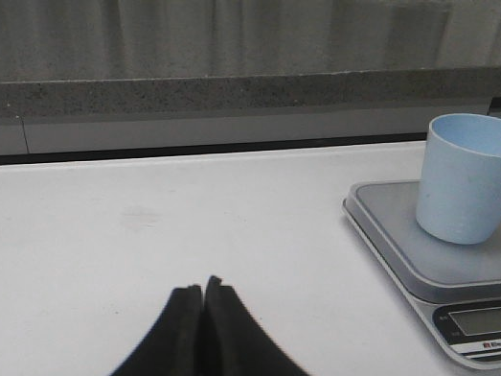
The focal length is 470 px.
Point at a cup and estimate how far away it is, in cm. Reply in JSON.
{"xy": [462, 205], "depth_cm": 34.6}
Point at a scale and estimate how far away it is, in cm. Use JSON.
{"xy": [453, 283], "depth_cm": 33.4}
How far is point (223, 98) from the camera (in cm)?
53.6
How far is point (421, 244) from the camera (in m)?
0.369
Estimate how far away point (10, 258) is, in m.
0.403
